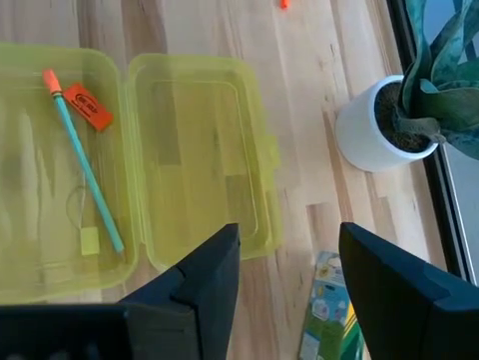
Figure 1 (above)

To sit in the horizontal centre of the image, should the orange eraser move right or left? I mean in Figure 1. right
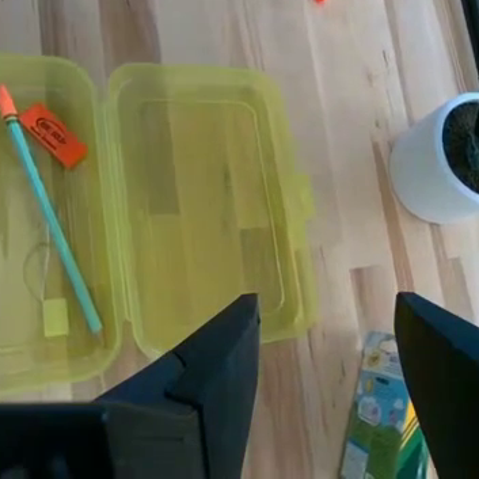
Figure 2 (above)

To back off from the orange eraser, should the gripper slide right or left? right
